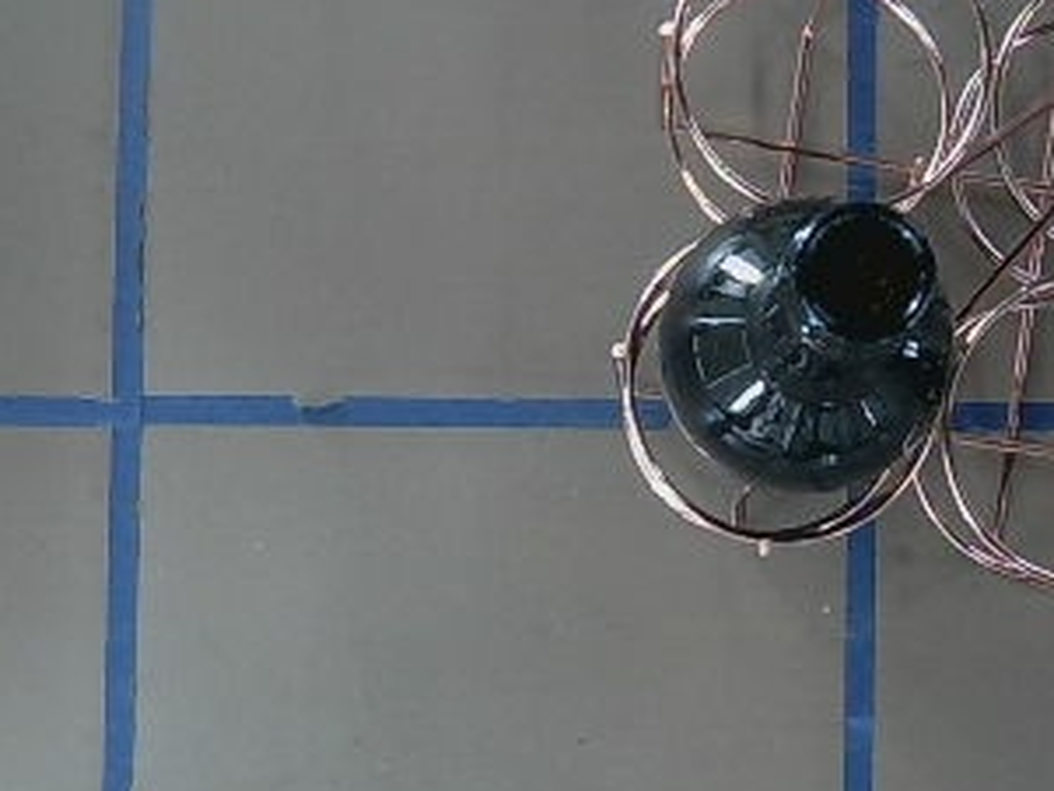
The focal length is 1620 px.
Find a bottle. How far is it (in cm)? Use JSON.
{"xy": [807, 316], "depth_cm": 29.1}
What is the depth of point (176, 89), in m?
0.537
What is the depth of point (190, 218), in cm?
53.6
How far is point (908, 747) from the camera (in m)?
0.542
